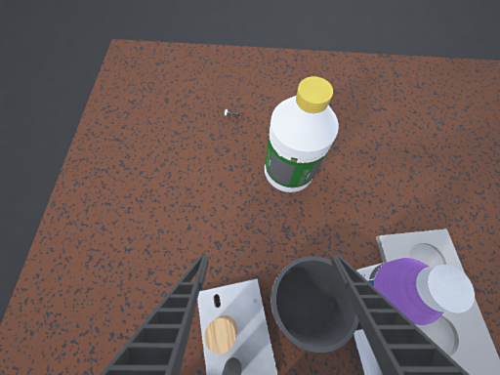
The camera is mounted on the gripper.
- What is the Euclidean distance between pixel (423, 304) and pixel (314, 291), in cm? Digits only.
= 12.3
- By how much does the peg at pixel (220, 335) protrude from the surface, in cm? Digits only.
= 4.9
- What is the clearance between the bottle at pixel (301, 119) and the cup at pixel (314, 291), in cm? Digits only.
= 9.3
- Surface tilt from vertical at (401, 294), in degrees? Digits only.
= 24
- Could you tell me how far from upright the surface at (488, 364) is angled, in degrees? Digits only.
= 90
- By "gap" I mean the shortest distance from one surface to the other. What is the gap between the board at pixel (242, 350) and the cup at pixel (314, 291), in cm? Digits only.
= 0.9
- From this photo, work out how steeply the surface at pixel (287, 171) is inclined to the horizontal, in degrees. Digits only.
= 90
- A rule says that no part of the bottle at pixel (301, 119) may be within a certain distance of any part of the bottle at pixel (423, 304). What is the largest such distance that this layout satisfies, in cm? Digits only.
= 11.7
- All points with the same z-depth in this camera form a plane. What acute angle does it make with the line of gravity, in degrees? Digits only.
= 67
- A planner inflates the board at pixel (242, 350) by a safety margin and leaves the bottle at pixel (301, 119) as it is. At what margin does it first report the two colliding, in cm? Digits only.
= 11.8
